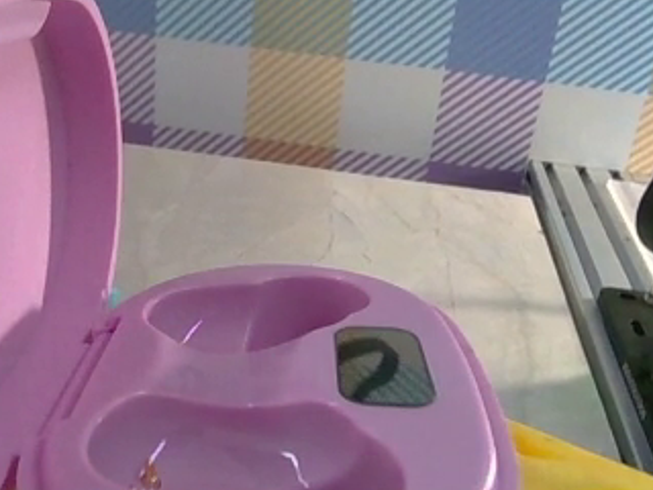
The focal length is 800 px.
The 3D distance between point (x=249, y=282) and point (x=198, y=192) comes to 0.539 metres.
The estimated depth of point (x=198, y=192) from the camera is 0.618 metres.
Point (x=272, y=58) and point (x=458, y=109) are 0.174 metres apart.
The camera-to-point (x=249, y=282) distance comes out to 0.088 metres.
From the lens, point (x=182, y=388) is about 0.070 metres away.
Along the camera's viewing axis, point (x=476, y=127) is 0.732 metres out.
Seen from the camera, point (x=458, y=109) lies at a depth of 0.725 metres.
